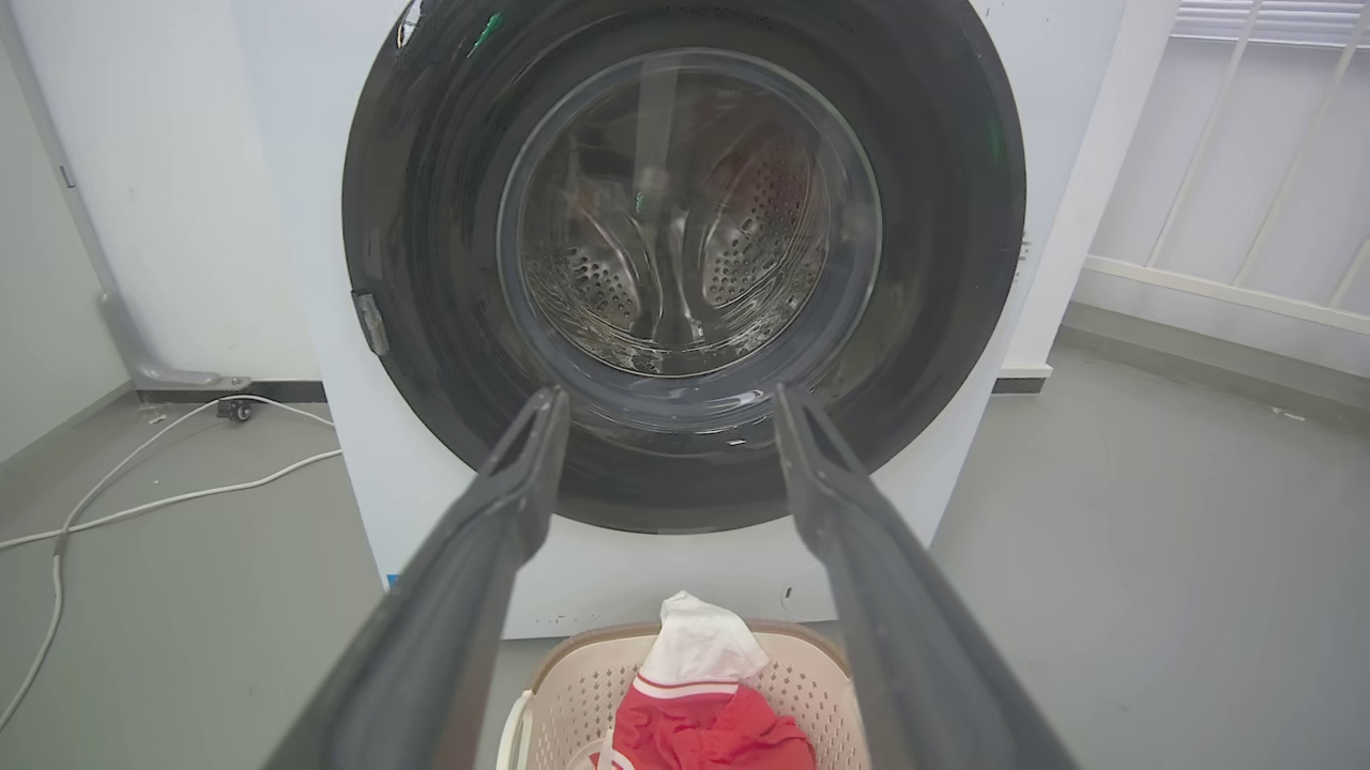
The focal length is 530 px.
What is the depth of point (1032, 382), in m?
1.256
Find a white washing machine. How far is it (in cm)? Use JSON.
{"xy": [654, 204], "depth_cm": 44.5}
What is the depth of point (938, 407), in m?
0.456
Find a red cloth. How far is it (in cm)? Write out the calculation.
Location: (701, 728)
Edge pixels: (614, 722), (795, 722)
Apparent size = 795 - 614 = 181 px
Physical size ≈ 17.5 cm
Distance = focal length * physical size / apparent size = 530 * 17.5 / 181 = 51.2 cm
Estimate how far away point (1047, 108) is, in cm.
38.3
